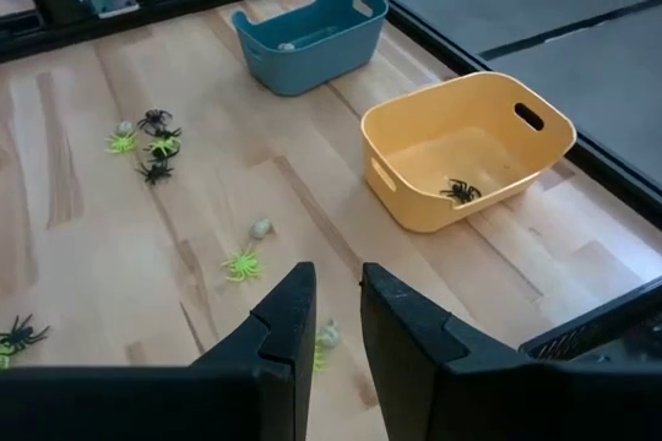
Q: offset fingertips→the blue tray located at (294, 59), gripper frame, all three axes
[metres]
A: 0.02m left, 0.06m up and 0.31m forward in the gripper frame.
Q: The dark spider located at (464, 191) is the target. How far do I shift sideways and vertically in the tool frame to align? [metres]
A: The in-plane displacement from the gripper axis to the dark spider located at (464, 191) amounts to 0.12m right and 0.04m down.
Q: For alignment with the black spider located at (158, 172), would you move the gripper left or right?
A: Hmm, left.
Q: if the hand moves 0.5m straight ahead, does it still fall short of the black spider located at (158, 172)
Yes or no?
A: No
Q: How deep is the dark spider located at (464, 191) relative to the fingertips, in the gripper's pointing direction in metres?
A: About 0.23m, forward only.
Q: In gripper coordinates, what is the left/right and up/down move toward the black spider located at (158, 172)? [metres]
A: In the gripper's frame, pointing the fingers straight at the black spider located at (158, 172) calls for a shift of 0.15m left and 0.03m down.
